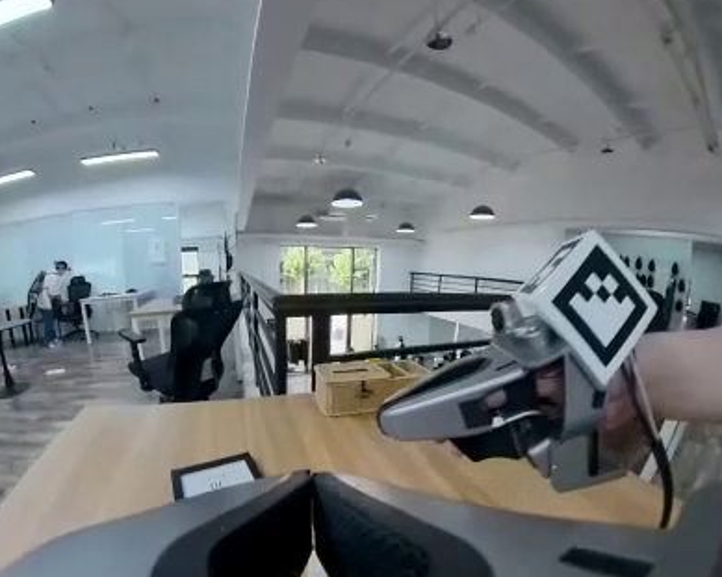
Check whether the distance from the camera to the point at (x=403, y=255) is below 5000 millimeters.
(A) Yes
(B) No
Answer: B
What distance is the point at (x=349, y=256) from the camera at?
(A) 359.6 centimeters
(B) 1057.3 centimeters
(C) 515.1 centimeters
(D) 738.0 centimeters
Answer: D
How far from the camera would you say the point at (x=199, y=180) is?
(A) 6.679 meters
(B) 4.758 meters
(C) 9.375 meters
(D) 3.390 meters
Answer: B
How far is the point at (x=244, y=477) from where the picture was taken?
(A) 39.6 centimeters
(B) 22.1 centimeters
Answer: A
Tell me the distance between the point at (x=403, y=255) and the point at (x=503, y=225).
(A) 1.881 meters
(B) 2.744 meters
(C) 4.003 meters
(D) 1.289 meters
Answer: B
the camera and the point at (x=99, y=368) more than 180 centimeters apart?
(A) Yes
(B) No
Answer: A
